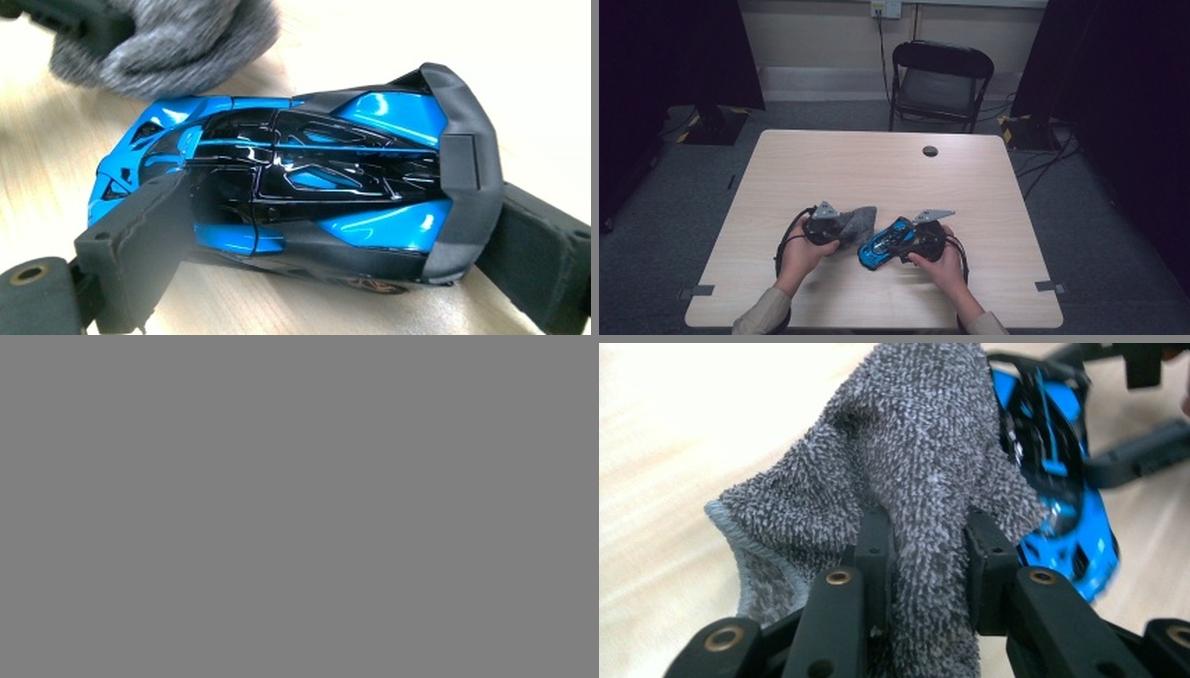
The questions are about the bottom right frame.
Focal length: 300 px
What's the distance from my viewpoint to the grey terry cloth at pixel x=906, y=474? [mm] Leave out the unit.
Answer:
87
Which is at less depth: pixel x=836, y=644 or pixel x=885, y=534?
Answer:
pixel x=836, y=644
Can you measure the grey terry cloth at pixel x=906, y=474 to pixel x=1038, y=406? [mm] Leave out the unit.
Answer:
125
